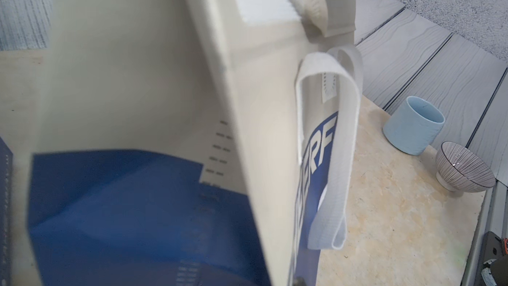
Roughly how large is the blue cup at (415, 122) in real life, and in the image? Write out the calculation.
Actual span ≈ 12.5 cm
Endpoints: (396, 148), (431, 103)
Span in the image = √((431 − 396)² + (148 − 103)²) = 57 px
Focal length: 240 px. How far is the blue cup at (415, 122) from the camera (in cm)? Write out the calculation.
Depth = focal length × actual span / span in the image = 240 × 12.5 / 57 = 52.6 cm
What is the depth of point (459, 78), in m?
0.576
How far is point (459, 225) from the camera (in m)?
0.443
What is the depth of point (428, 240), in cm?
39.4
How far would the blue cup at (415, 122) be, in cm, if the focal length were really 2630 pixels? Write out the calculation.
Depth = focal length × actual span / span in the image = 2630 × 12.5 / 57 = 576.8 cm
